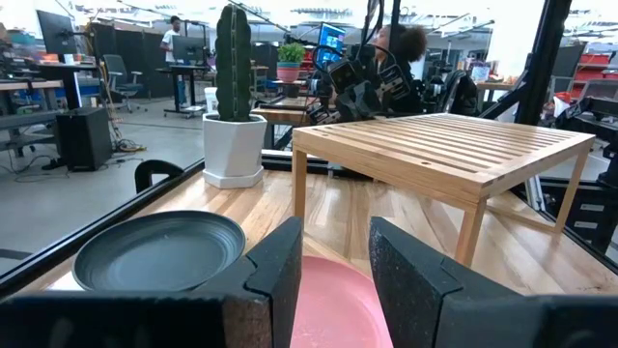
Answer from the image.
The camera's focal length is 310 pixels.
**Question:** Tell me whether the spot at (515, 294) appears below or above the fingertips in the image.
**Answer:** below

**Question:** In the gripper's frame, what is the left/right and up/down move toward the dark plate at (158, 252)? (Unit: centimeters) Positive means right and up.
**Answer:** -22.1, -19.0

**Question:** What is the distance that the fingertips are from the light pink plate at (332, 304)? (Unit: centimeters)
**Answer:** 27.1

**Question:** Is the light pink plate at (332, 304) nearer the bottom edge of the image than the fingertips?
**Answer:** yes

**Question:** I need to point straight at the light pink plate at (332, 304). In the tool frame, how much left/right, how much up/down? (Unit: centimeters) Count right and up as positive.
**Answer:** 1.3, -19.9

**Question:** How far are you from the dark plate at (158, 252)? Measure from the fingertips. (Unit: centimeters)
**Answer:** 39.7

